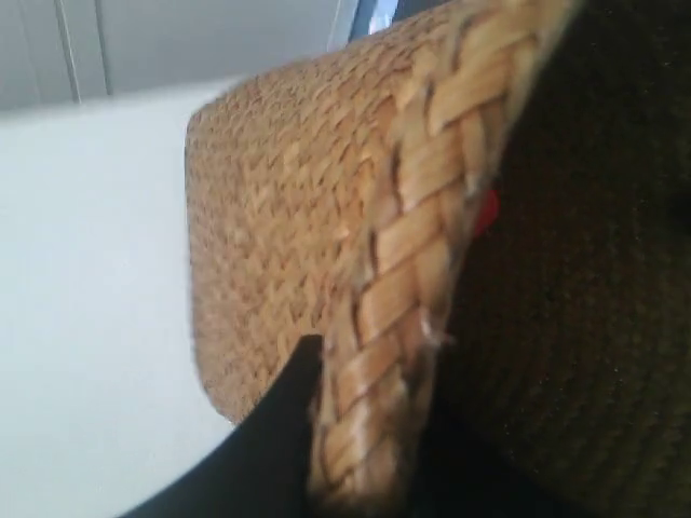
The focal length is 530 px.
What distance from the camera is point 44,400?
1.380 ft

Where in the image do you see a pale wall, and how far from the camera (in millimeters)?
[163, 44], 902 millimeters

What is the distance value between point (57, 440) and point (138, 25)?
0.684m

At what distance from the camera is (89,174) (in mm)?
583

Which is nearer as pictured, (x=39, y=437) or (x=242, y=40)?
(x=39, y=437)

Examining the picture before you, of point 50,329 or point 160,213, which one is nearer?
point 50,329

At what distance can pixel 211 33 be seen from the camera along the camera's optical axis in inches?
36.79

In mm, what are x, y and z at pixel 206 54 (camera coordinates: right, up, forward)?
(-244, 322, 952)

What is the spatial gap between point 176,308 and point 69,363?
96 millimetres

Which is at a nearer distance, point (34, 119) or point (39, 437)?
point (39, 437)

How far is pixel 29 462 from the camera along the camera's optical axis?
0.390 m

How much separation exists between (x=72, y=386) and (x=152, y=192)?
227mm

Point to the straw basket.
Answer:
(282, 216)

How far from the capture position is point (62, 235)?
1.720 feet

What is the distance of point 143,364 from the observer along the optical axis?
456 mm

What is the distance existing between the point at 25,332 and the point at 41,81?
546 mm

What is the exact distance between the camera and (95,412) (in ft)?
1.386

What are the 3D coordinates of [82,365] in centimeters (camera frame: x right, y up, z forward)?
(-21.6, -10.8, 44.5)

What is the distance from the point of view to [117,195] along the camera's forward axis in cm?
57.1
